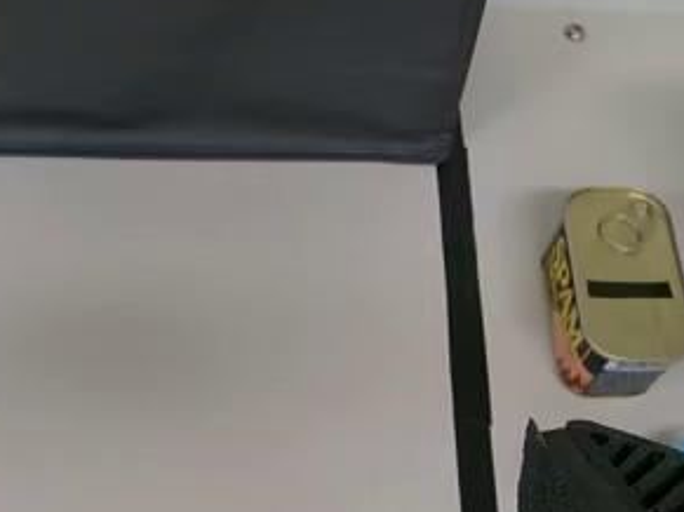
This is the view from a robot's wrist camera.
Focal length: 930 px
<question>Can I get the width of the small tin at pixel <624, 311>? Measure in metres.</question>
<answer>0.063</answer>
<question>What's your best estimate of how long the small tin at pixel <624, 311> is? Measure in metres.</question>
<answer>0.110</answer>
